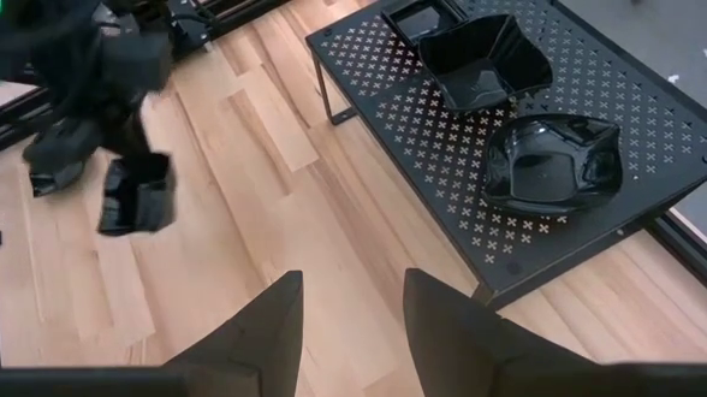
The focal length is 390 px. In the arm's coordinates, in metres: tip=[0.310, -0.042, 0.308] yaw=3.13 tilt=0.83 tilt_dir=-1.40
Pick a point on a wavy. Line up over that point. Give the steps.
Wavy: at (553, 163)
Going straight down, the gripper lands at: (392, 374)
Gap right in the image ≈ 0.139 m
Gap up in the image ≈ 0.140 m
Image right, in the arm's axes = (cos(yaw), sin(yaw)) = (cos(3.13), sin(3.13)) = (-1.000, 0.012)
Image up, in the arm's axes = (-sin(yaw), cos(yaw)) = (-0.012, -1.000)
Move = gap right × image right + gap up × image up = 0.139 × (-1.000, 0.012) + 0.140 × (-0.012, -1.000) = (-0.141, -0.138) m
New position = tip + move = (0.310, -0.042) + (-0.141, -0.138) = (0.169, -0.180) m
Distance to move = √((-0.141)² + (-0.138)²) = 0.197 m
Lined up before the move (within 0.02 m)? 0.197 ≥ 0.02, so no
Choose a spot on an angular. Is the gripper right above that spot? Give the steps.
Angular: at (485, 58)
Going straight down, the gripper lands at: (392, 374)
Gap right in the image ≈ 0.111 m
Gap up in the image ≈ 0.261 m
Image right, in the arm's axes = (cos(yaw), sin(yaw)) = (cos(3.13), sin(3.13)) = (-1.000, 0.012)
Image up, in the arm's axes = (-sin(yaw), cos(yaw)) = (-0.012, -1.000)
Move = gap right × image right + gap up × image up = 0.111 × (-1.000, 0.012) + 0.261 × (-0.012, -1.000) = (-0.114, -0.260) m
New position = tip + move = (0.310, -0.042) + (-0.114, -0.260) = (0.196, -0.302) m
Distance to move = √((-0.114)² + (-0.260)²) = 0.284 m
Lined up (within 0.02 m)? 0.284 ≥ 0.02, so no
